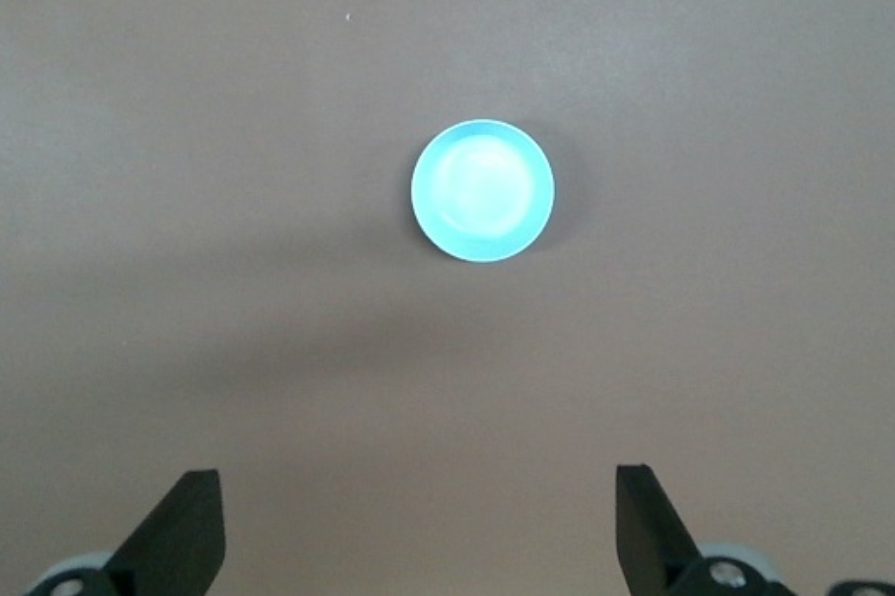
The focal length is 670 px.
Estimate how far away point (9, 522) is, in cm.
66.7
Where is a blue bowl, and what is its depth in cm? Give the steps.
Position in the image: (484, 187)
Opposite edges: (412, 190), (553, 190)
Apparent size = 553 - 412 = 141 px
Real size ≈ 12.5 cm
Depth = focal length · real size / apparent size = 670 · 12.5 / 141 = 59.4 cm
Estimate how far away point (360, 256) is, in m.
0.62
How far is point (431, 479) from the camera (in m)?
0.65
